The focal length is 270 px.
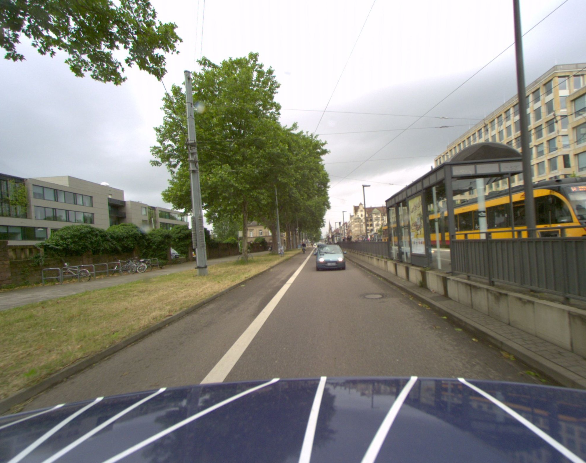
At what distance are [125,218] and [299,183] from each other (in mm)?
72859

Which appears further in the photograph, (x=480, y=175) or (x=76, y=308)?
(x=76, y=308)

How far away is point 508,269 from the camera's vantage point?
12.4ft

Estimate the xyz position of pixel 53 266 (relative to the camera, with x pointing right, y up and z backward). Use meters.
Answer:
(-13.40, -2.02, -17.02)

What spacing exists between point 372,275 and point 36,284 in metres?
17.7

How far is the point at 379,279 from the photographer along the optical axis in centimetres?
1049

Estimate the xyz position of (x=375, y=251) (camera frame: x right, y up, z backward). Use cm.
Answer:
(457, -110, -1407)

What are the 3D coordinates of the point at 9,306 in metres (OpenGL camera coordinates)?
(-9.48, -2.60, -10.25)

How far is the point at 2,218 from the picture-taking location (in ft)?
158

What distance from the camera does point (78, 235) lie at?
60.6ft

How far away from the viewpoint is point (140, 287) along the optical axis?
41.4ft

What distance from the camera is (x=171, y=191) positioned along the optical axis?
19.1 m

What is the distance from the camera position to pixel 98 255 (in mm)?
20202

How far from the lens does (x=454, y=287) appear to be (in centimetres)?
519

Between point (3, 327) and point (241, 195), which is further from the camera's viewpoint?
point (241, 195)

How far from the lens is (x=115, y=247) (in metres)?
21.2

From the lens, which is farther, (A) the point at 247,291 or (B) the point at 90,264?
(B) the point at 90,264

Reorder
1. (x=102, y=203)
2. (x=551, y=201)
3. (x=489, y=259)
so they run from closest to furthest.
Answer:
1. (x=489, y=259)
2. (x=551, y=201)
3. (x=102, y=203)

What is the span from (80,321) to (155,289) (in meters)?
4.61

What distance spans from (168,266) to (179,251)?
545 centimetres

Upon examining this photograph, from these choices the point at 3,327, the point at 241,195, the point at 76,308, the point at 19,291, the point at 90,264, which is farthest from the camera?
the point at 241,195

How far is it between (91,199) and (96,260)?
5601 centimetres

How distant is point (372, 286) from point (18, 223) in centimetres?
6285
